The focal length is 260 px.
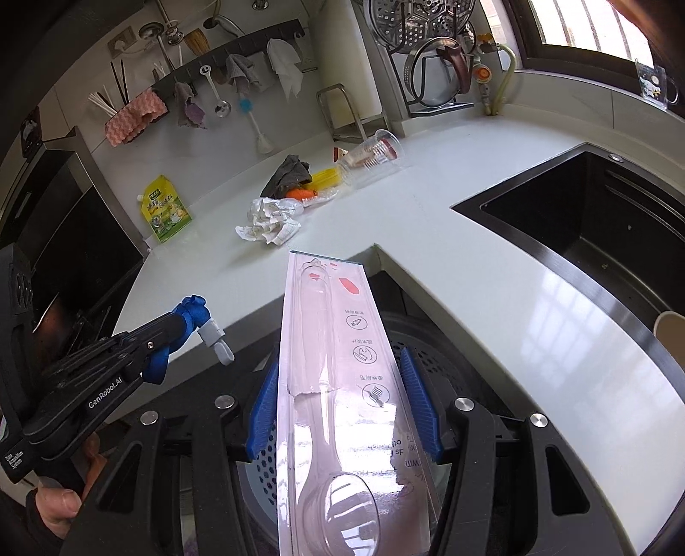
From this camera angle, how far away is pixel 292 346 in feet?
0.383

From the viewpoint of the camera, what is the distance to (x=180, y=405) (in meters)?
0.286

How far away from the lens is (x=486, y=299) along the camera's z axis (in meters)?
0.171

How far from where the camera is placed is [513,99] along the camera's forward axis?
43.9 centimetres

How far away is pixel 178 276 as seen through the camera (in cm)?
39.8

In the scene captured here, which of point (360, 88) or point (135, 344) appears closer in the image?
point (135, 344)

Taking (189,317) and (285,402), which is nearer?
(285,402)

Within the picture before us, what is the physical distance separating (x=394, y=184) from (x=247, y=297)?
250 mm

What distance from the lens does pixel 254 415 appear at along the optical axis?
73mm

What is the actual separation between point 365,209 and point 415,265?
134mm

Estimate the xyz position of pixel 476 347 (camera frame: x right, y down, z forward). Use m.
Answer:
(0.089, 0.038, 0.159)

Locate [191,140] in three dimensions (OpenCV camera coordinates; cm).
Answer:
(-42.9, -42.6, 55.6)

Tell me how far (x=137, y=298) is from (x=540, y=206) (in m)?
0.740

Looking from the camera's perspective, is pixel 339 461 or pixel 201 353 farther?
pixel 201 353

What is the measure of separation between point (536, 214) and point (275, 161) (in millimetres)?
673

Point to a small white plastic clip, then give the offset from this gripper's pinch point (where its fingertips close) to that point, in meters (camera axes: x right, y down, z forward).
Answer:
(213, 337), offset (-0.106, 0.001, 0.063)

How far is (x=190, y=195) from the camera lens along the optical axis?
2.116ft

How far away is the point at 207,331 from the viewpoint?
191 mm

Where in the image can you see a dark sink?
[600,213]
